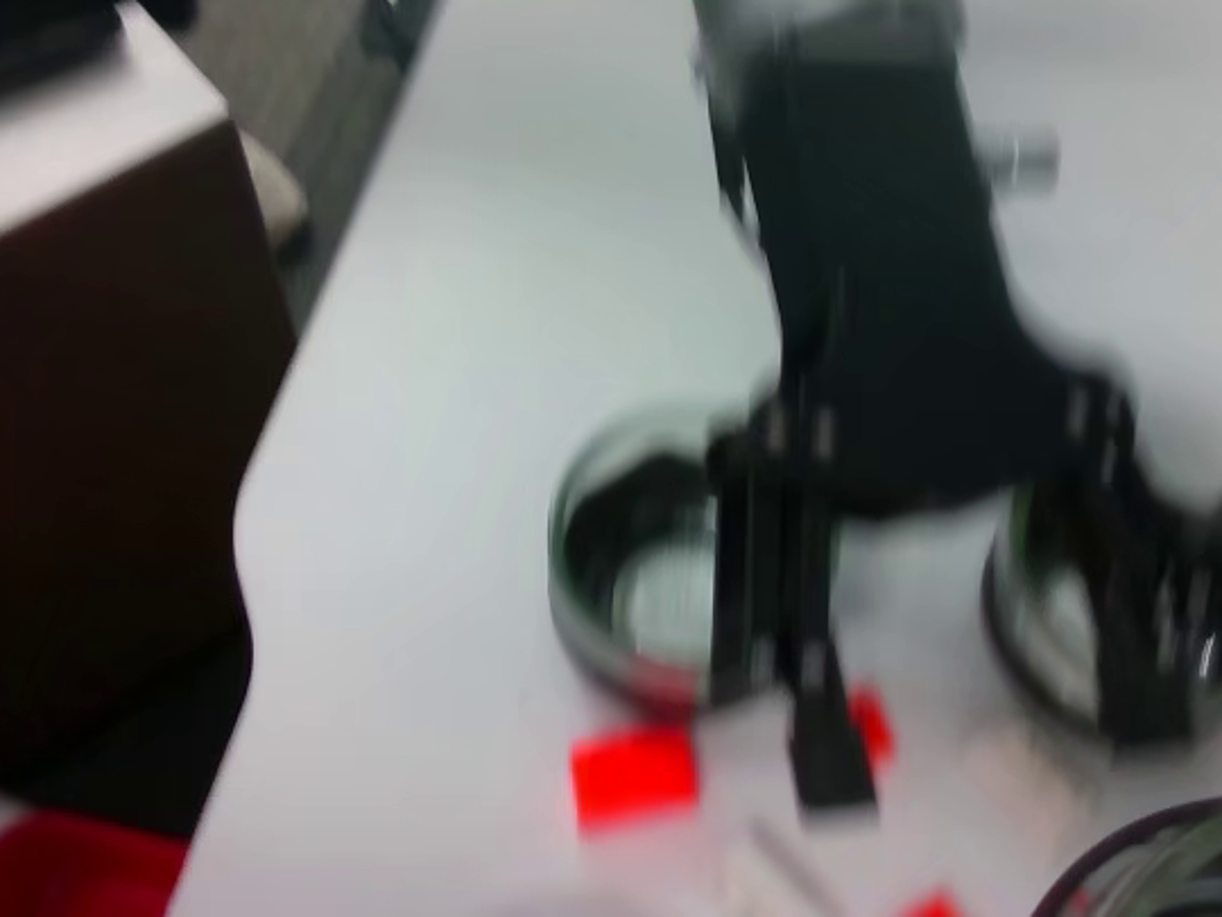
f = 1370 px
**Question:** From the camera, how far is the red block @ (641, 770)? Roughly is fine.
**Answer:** Close to 35 cm.

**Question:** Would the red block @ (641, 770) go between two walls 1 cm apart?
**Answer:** no

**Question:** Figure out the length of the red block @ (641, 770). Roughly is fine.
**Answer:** Best guess, 3 cm.

